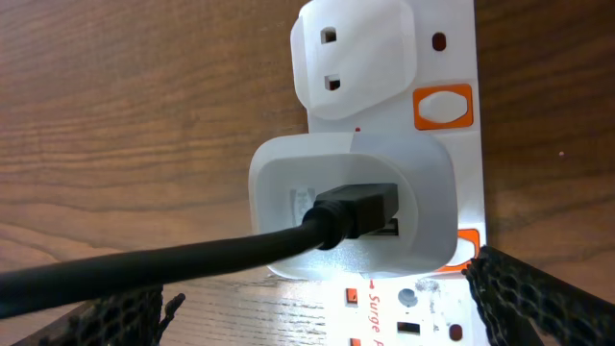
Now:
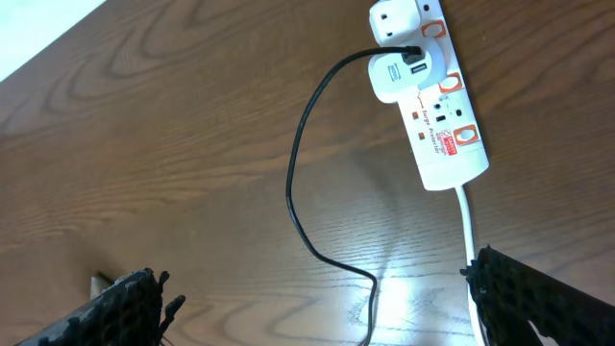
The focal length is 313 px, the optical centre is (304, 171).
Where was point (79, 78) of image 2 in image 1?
out of view
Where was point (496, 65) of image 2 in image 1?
[569, 228]
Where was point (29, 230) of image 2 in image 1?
out of view
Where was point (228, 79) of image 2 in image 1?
[43, 77]
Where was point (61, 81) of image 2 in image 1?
out of view
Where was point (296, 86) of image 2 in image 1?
[148, 131]
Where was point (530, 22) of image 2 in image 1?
out of view
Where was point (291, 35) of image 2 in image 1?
[155, 23]
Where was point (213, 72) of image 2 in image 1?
[22, 57]
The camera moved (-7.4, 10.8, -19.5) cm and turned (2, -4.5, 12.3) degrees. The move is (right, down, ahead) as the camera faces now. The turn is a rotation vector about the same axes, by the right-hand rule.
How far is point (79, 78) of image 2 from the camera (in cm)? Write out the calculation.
In image 1: out of view, so can't triangulate
Depth by eye ≈ 55.9 cm
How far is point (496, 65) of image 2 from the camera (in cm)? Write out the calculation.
In image 1: (569, 228)
Lens distortion: small
Without the rotation = (569, 228) rotated by (-2, 4.5, -12.3) degrees = (623, 179)
Disparity in x = 623 - 496 = 127 px
Pixels from centre = 623 - 304 = 319 px
Depth = (focal length × move right - pixels from centre × move ahead) / disparity = (313 × (-7.4) - 319 × (-19.5)) / 127 = (-2316.2 - (-6220.5)) / 127 = 3904.3 / 127 = 30.7 cm
